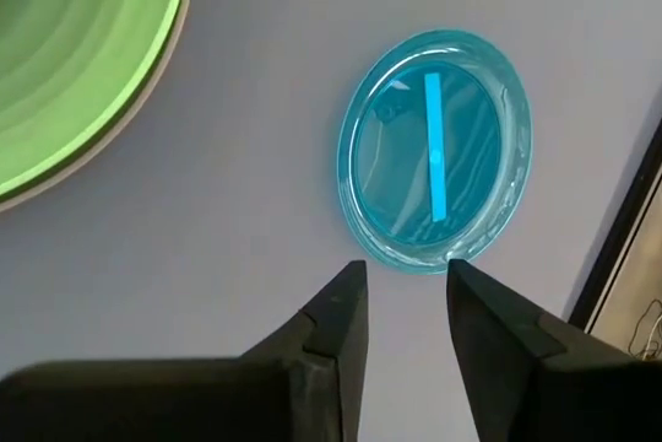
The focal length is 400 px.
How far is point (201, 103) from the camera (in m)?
0.192
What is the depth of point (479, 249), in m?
0.302
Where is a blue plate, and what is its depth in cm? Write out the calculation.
Pixel: (472, 147)
Edges: (434, 31), (434, 271)
Size in the image = 271 - 31 = 240 px
Physical size: about 15.7 cm
Distance from the camera = focal length * physical size / size in the image = 400 * 15.7 / 240 = 26.2 cm
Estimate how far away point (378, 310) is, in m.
0.276
